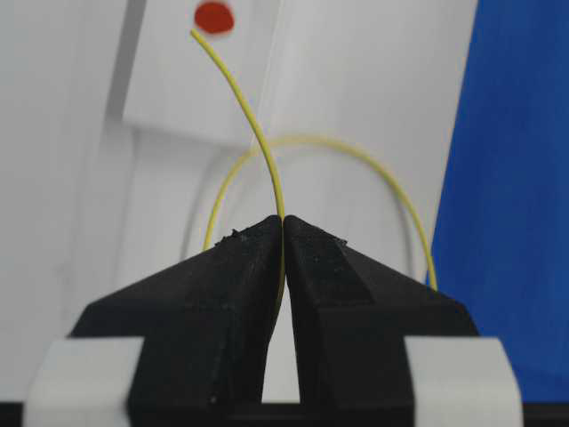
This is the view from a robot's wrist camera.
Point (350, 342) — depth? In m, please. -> 0.070m.
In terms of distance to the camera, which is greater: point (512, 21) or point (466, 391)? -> Point (512, 21).
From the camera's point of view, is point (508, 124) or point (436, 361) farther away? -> Point (508, 124).
